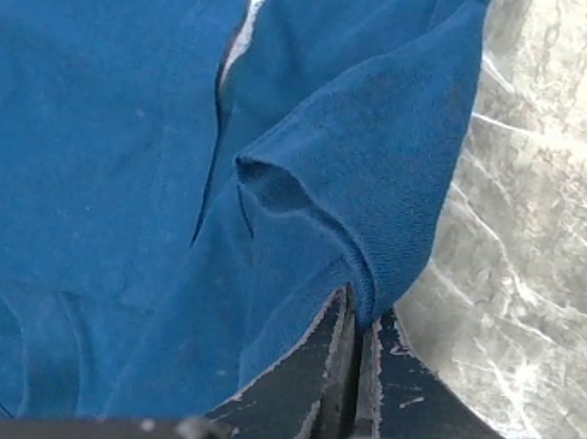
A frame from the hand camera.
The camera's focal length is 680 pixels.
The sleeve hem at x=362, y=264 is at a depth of 5.7 in.
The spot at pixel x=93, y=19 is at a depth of 12.4 in.
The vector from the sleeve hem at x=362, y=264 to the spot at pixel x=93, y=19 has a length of 8.7 in.
